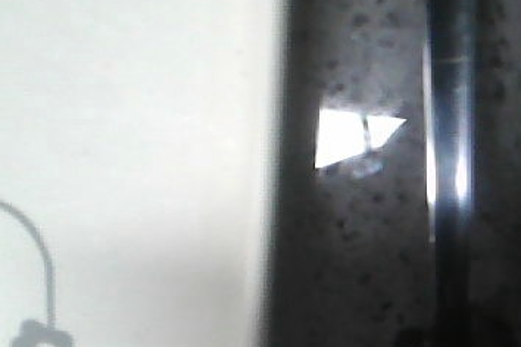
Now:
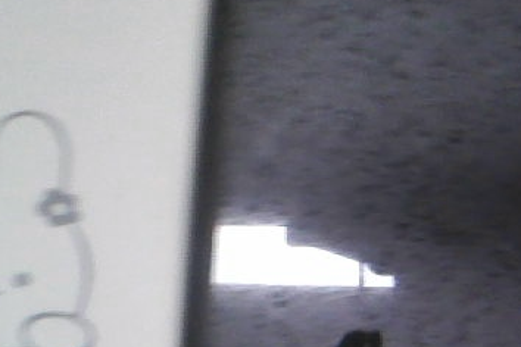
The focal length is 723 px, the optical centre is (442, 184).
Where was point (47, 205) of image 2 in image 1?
[29, 344]
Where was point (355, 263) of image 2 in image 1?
out of view
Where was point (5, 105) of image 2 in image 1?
out of view
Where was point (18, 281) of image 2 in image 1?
out of view
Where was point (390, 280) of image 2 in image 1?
out of view
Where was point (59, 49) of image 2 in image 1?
[27, 97]
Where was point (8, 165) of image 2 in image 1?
out of view
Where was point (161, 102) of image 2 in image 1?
[205, 194]
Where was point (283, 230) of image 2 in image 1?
out of view
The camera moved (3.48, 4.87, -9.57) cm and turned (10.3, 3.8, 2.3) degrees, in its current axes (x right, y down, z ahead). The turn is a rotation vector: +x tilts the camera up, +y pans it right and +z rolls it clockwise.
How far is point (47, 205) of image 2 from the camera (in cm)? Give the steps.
In image 1: (29, 344)
Lens distortion: small
Corrected for the turn = (29, 344) rotated by (-10.3, -3.8, -2.3) degrees = (-56, 518)
Parallax in y = 518 - 205 = 313 px
Pixels from centre = 518 - 184 = 334 px
Depth = (focal length * move down - pixels from centre * move ahead) / parallax = (723 * 4.87 - 334 * (-9.57)) / 313 = (3521.01 - (-3196.38)) / 313 = 6717.39 / 313 = 21.5 cm
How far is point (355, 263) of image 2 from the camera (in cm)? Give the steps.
In image 1: out of view, so can't triangulate
Depth ≈ 22.0 cm
